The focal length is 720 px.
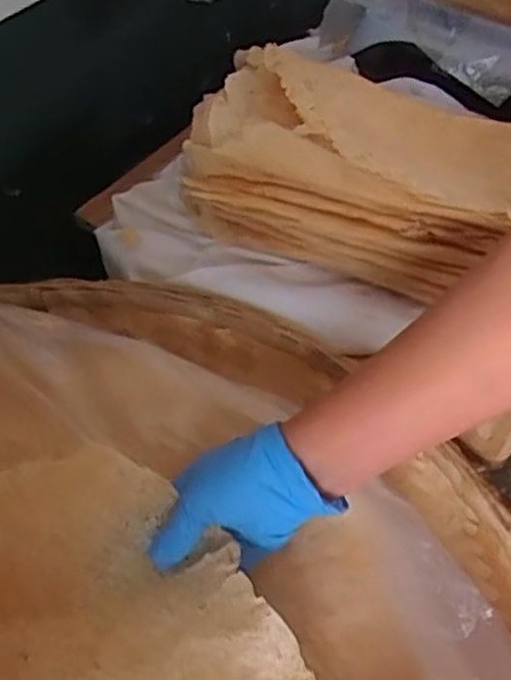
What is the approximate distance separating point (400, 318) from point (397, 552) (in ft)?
0.62

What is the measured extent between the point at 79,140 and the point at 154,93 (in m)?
0.13

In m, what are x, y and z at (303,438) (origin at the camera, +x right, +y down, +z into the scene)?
(0.029, 0.058, 0.457)

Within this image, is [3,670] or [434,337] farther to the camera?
[3,670]

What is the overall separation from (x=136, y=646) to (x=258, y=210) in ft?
1.07

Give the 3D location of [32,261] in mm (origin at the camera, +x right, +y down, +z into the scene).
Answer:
(-250, -90, 803)

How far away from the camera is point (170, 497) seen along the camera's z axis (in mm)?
502

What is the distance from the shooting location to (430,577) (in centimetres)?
46.4

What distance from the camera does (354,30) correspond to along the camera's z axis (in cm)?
82.4

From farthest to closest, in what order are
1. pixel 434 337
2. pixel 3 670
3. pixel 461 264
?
pixel 461 264 → pixel 3 670 → pixel 434 337

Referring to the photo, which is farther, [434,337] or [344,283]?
[344,283]

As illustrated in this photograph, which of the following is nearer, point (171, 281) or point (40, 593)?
point (40, 593)

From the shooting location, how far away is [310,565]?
1.680 feet

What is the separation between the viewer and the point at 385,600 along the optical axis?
0.50 meters

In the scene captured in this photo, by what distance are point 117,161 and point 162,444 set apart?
1.316 feet

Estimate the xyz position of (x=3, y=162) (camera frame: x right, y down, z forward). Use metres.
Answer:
(-0.250, -0.176, 0.692)

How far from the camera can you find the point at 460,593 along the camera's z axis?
17.89 inches

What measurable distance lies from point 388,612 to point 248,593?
0.10 m

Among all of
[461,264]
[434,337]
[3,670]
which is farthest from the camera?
[461,264]

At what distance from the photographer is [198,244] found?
0.64 m

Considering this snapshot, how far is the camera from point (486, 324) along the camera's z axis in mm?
416

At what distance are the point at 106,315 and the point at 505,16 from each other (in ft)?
1.61

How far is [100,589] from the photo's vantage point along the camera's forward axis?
48.9 centimetres
